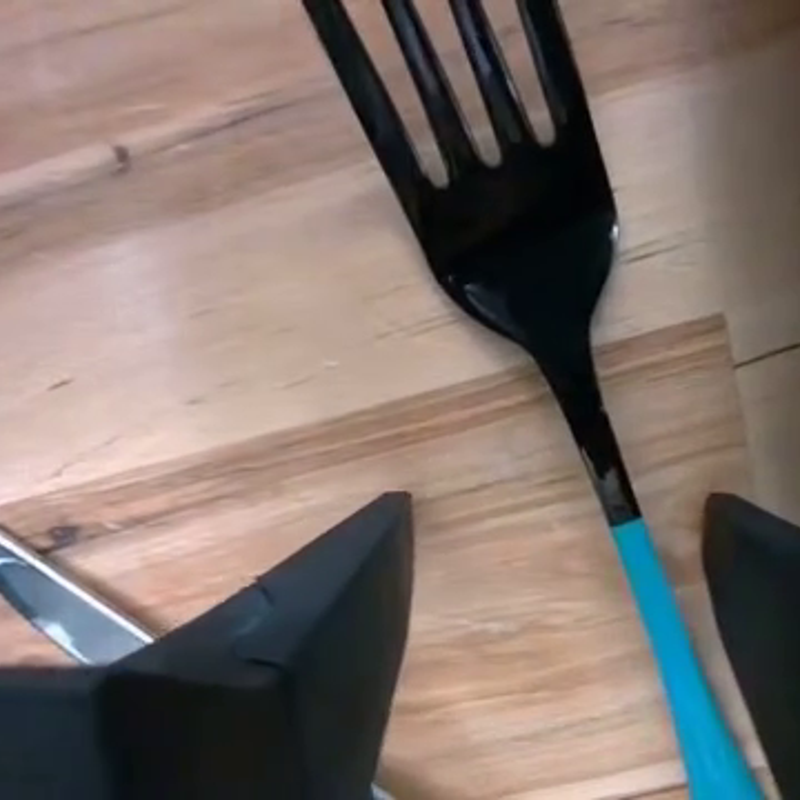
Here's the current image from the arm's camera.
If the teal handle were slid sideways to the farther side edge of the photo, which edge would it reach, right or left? Left.
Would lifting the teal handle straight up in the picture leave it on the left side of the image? No.
